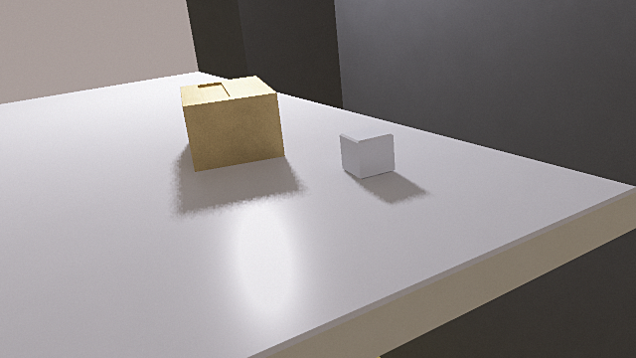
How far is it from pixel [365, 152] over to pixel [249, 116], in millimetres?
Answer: 114mm
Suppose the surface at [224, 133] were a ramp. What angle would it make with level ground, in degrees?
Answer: 90°
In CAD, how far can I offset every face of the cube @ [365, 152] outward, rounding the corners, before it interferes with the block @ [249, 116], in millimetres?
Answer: 69mm
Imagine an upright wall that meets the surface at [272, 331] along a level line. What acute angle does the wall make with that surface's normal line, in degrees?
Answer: 0°
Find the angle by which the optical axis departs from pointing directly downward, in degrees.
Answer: 70°
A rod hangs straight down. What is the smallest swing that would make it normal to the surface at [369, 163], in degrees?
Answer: 90°
